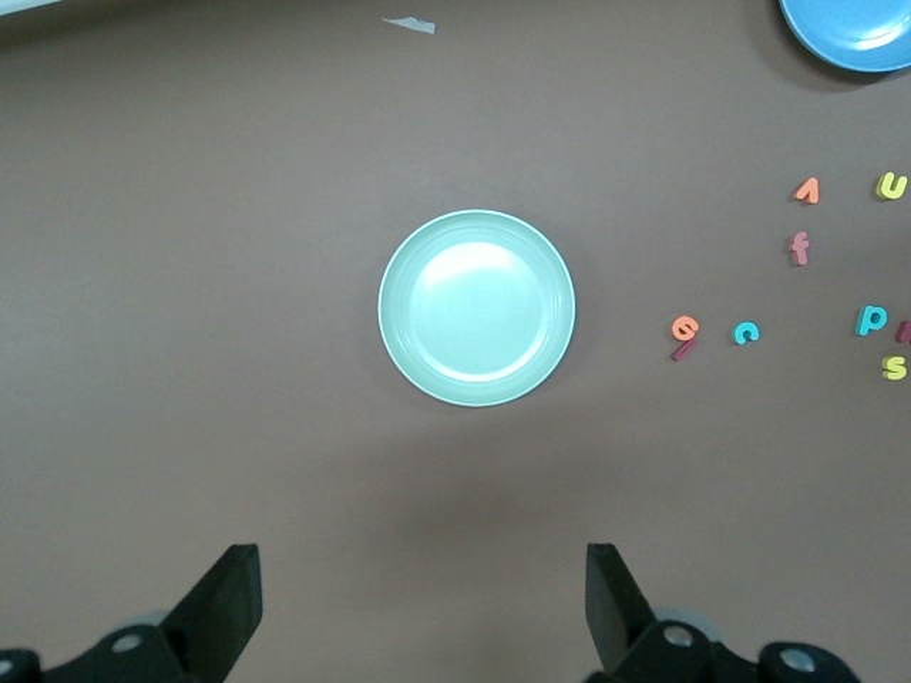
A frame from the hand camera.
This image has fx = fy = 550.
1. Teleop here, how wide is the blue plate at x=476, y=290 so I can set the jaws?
197 mm or so.
